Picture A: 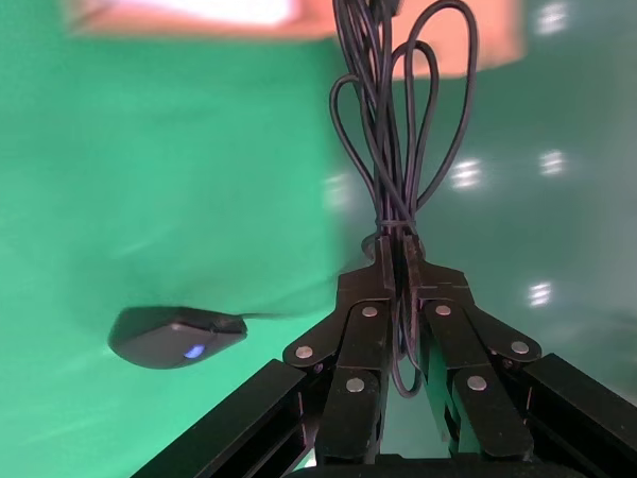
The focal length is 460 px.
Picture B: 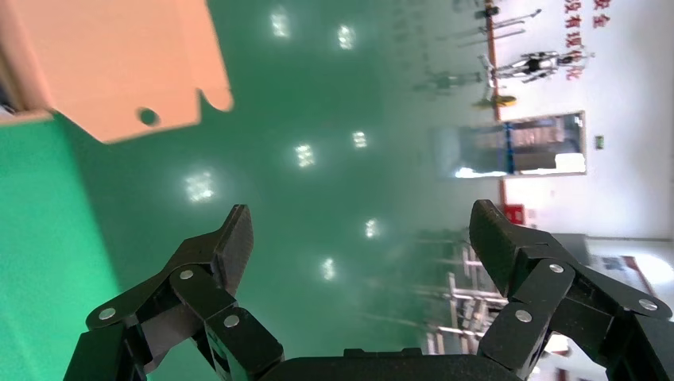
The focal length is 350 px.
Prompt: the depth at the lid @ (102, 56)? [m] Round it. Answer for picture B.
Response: About 0.40 m

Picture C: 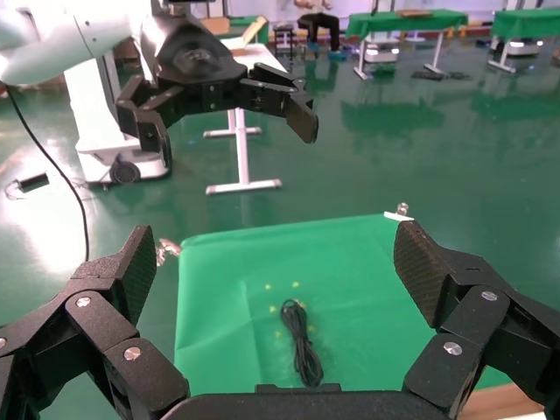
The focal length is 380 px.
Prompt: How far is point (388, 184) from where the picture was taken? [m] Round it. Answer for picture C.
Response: About 2.12 m

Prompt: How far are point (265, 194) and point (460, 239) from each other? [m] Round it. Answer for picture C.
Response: About 0.94 m

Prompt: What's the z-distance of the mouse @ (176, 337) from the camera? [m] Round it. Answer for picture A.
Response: About 0.37 m

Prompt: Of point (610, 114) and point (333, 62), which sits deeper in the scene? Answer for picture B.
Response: Point (610, 114)

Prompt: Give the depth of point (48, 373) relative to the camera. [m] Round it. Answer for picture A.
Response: About 0.34 m

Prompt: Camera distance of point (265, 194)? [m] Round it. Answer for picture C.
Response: About 2.02 m

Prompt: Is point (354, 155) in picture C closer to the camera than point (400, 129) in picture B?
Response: No

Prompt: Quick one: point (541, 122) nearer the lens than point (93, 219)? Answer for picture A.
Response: No

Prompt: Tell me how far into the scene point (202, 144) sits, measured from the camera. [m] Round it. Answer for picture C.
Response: About 2.55 m

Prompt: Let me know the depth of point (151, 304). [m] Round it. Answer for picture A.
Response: About 0.37 m

